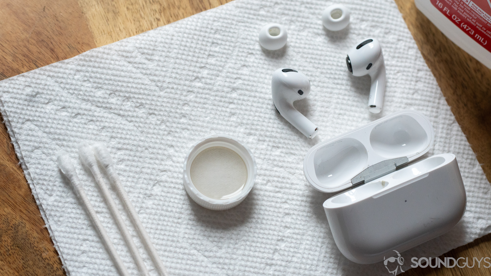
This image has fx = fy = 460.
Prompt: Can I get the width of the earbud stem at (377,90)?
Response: 0.7 centimetres.

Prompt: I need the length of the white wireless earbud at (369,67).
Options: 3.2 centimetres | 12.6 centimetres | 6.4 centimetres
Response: 3.2 centimetres

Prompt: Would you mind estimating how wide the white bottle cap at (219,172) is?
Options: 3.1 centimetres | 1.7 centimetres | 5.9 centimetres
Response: 3.1 centimetres

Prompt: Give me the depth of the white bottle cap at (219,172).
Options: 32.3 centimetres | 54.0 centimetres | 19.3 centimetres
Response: 19.3 centimetres

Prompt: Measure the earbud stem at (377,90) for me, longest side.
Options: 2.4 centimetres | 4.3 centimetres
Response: 2.4 centimetres

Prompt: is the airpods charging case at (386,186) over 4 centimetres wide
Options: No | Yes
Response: Yes

